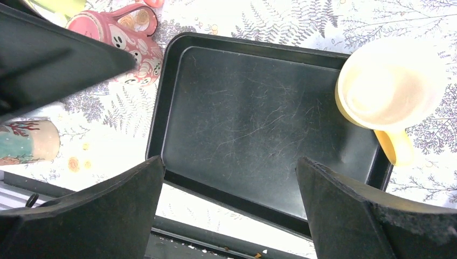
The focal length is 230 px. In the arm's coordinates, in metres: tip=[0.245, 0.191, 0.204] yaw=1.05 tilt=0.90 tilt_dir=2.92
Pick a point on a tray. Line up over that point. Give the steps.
Tray: pixel (246, 113)
Going straight down, the gripper lands at: (280, 141)
Error right in the image ≈ -0.050 m
Error up in the image ≈ 0.041 m
Image right, in the arm's axes = (cos(yaw), sin(yaw)) = (cos(1.05), sin(1.05)) = (0.498, 0.867)
Image up, in the arm's axes = (-sin(yaw), cos(yaw)) = (-0.867, 0.498)
Move = error right × image right + error up × image up = -0.050 × (0.498, 0.867) + 0.041 × (-0.867, 0.498) = (-0.060, -0.023) m
Goal = tip + move = (0.245, 0.191) + (-0.060, -0.023) = (0.185, 0.168) m
Distance to move = √((-0.060)² + (-0.023)²) = 0.064 m
Lined up already (within 0.02 m)? 0.064 ≥ 0.02, so no
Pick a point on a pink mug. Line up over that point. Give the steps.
Pink mug: pixel (97, 25)
Going straight down, the gripper lands at: (280, 141)
Error right in the image ≈ -0.209 m
Error up in the image ≈ 0.152 m
Image right, in the arm's axes = (cos(yaw), sin(yaw)) = (cos(1.05), sin(1.05)) = (0.498, 0.867)
Image up, in the arm's axes = (-sin(yaw), cos(yaw)) = (-0.867, 0.498)
Move = error right × image right + error up × image up = -0.209 × (0.498, 0.867) + 0.152 × (-0.867, 0.498) = (-0.236, -0.106) m
Goal = tip + move = (0.245, 0.191) + (-0.236, -0.106) = (0.009, 0.085) m
Distance to move = √((-0.236)² + (-0.106)²) = 0.259 m
Lined up already (within 0.02 m)? 0.259 ≥ 0.02, so no
